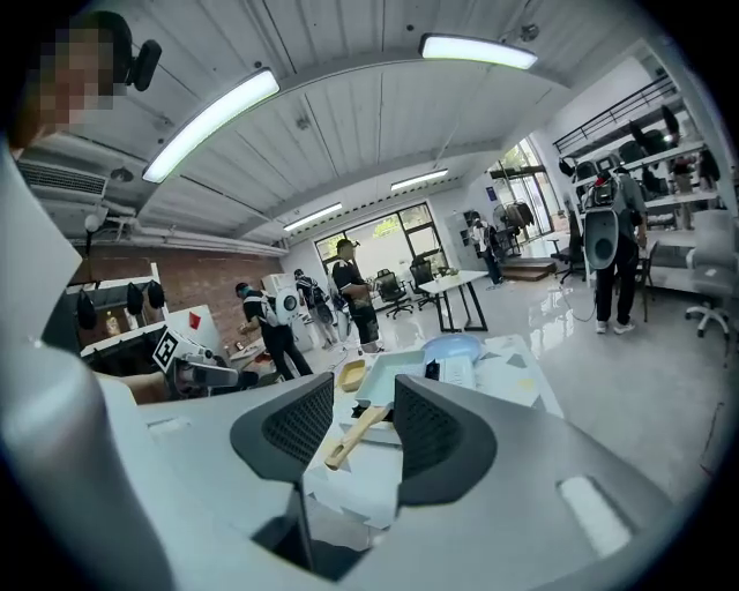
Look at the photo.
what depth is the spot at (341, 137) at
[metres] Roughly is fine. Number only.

1.75

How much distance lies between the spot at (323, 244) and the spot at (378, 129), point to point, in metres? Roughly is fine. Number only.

3.16

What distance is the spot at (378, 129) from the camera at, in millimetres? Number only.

1768

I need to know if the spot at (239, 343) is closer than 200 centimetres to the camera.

No

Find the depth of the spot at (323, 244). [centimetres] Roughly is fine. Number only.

455

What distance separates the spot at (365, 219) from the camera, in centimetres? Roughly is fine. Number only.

438

